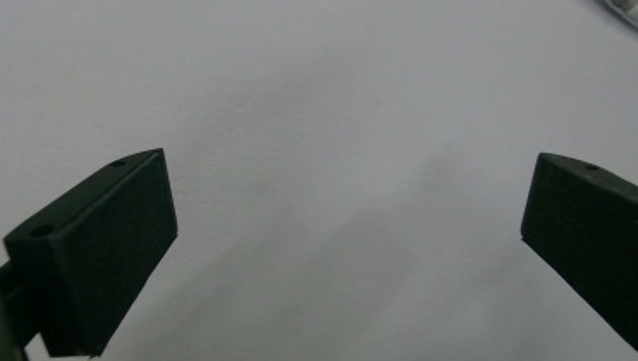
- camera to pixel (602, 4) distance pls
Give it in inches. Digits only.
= 7.2
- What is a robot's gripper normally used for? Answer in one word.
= Grasping
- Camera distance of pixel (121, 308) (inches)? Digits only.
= 2.9
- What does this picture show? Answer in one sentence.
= It shows an open pair of dark gripper jaws over a mostly empty pale surface, with a bit of a silvery object at the top right corner.
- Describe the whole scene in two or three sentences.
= A plain, pale whitish-grey surface fills most of the view, with soft shadows across it. Two dark gripper fingers reach in from the left and right edges with nothing between them. A small part of a shiny, silvery object shows in the top right corner.
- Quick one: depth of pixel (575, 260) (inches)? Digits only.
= 3.2
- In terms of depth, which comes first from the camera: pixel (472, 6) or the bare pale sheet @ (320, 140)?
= bare pale sheet @ (320, 140)
